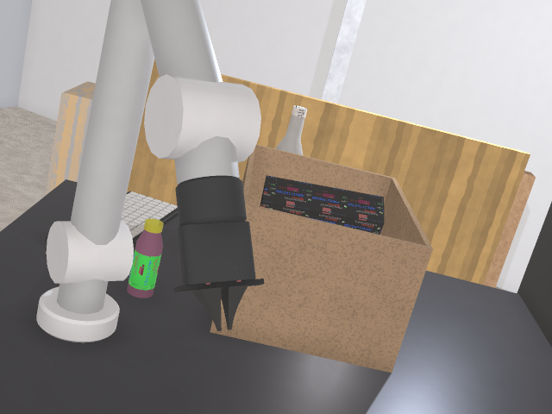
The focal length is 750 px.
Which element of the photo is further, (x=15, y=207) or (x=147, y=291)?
(x=15, y=207)

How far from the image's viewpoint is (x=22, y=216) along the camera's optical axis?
143.5 centimetres

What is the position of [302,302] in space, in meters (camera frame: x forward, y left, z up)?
(1.166, -0.041, -0.149)

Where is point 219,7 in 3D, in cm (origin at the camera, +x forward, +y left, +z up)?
(407.5, 30.8, 108.9)

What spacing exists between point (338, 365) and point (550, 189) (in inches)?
106.13

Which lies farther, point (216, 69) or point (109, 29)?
point (109, 29)

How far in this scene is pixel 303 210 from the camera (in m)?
1.224

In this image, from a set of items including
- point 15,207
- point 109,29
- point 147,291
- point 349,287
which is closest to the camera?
point 109,29

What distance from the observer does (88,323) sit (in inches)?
41.47

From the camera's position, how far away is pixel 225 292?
2.572 ft

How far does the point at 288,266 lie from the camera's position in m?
1.148

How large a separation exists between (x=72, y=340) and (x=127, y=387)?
12.4cm

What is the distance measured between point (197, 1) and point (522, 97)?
2968mm

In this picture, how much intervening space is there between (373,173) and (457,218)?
0.570 meters

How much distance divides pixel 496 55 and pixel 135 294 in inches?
109.64

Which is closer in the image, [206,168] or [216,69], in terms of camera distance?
[206,168]

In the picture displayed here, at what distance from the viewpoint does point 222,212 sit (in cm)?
76.5

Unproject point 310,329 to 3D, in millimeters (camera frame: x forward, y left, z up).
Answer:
(1181, -55, -194)

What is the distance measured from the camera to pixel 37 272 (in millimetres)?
1230

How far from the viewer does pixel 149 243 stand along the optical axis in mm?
1208

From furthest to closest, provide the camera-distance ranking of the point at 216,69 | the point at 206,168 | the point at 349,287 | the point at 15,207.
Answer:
the point at 15,207
the point at 349,287
the point at 216,69
the point at 206,168

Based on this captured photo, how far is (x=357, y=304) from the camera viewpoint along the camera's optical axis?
1.166m

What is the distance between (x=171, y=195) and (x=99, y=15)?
8.930ft
